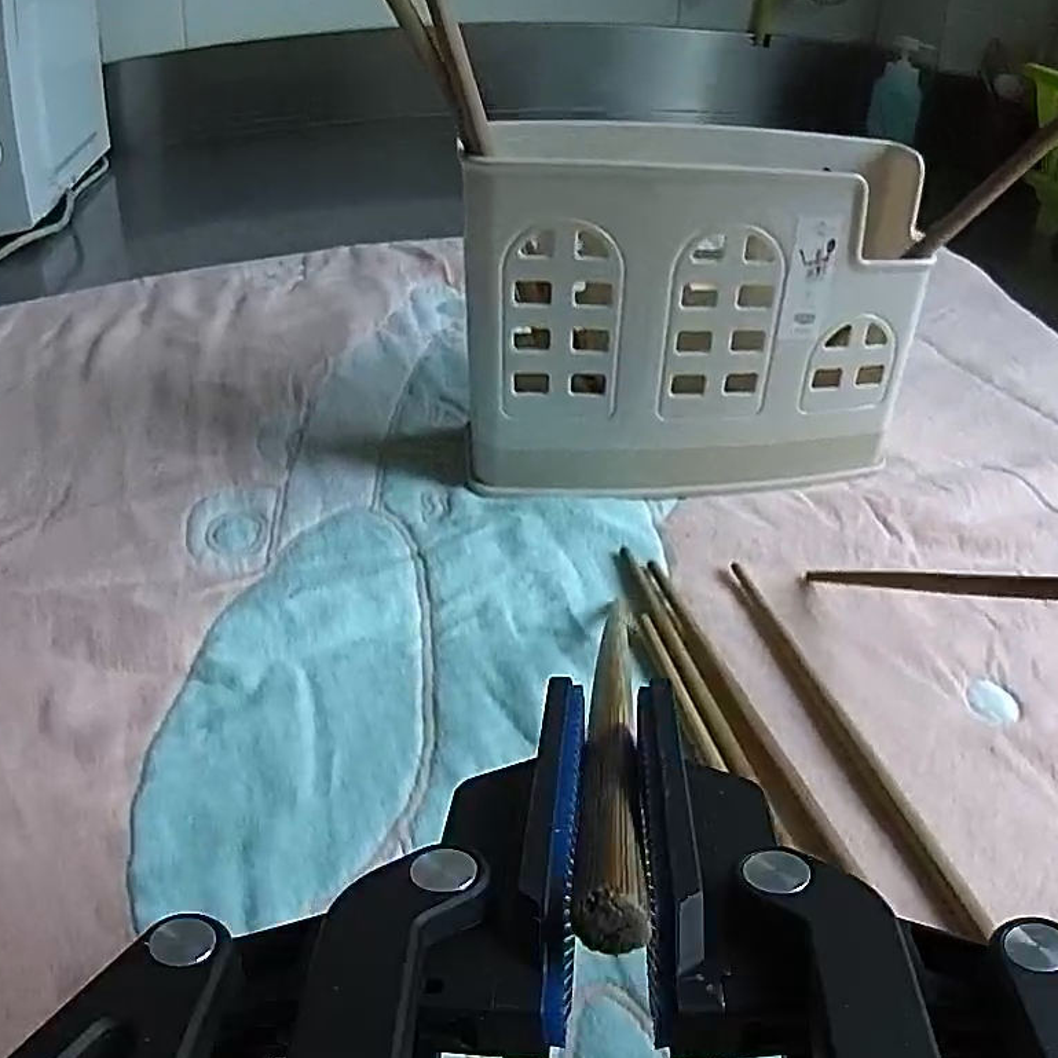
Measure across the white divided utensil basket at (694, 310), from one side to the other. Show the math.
Actual size ≈ 15.6 cm
Opposite edges: (696, 125), (696, 491)
Size in the image = 491 - 125 = 366 px
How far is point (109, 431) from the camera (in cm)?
37.2
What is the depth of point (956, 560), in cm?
34.2
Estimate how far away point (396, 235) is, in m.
0.619
